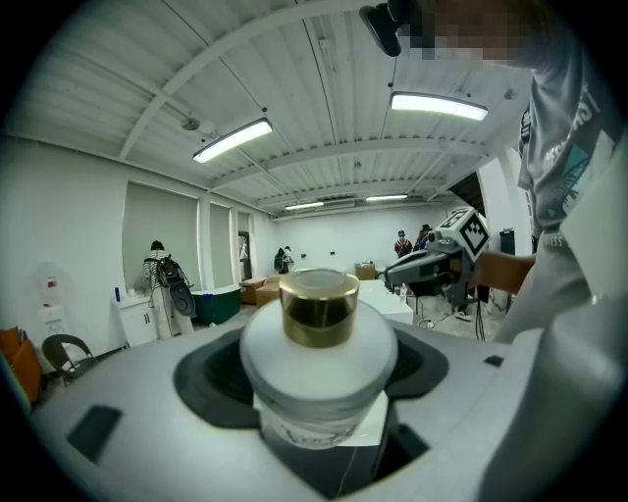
Prompt: Which is farther out, point (375,276) or point (280,151)?
Response: point (375,276)

Prompt: Determine whether point (419,304) is located at a distance greater than 1.6 m from the camera. (Y/N)
Response: Y

Prompt: Estimate the distance that separates point (375,276) and point (403,216). Give it in m. Roughly is fine.
Response: approx. 2.3 m

Prompt: closer one? point (210,178) / point (408,211)
Response: point (210,178)

Prompt: Camera-to-point (389,162) range? Give it in m. Roughly is fine.
Response: approx. 2.6 m

Prompt: Point (403,216): less than 7.6 m from camera? (Y/N)
Response: Y

Prompt: Based on this photo, what's the distance between point (389,162) and point (419,304)? Give it in m. Roughly is fine.
Response: approx. 2.9 m

